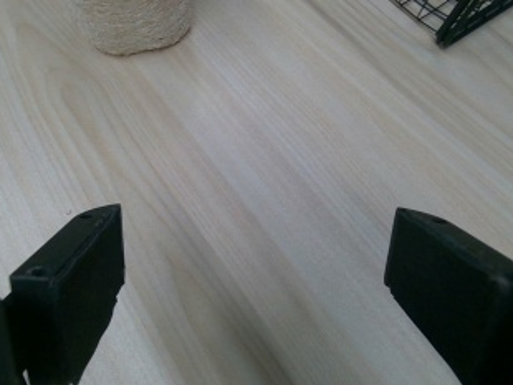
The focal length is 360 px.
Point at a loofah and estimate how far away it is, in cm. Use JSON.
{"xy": [131, 27], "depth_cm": 17.0}
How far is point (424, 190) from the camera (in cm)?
15.7
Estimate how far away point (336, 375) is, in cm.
13.2
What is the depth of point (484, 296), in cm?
6.5
